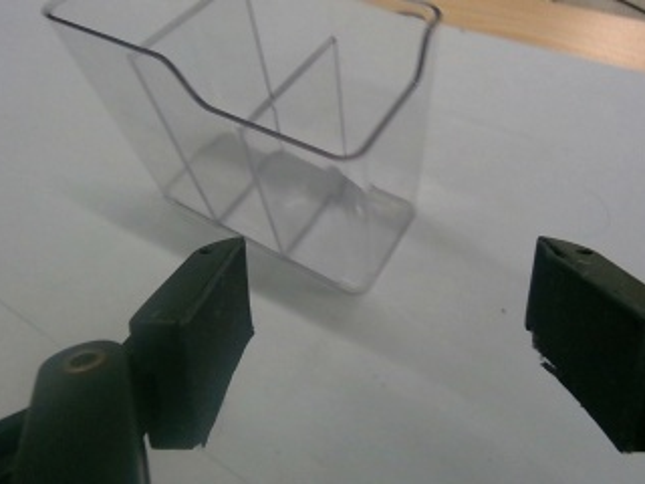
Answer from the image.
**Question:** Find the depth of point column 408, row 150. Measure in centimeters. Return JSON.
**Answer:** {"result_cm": 18.1}

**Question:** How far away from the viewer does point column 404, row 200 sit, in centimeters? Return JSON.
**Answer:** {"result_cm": 20.1}

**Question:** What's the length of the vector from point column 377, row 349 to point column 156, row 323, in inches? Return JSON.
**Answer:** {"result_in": 5.1}

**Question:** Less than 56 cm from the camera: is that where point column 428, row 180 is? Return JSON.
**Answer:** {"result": true}

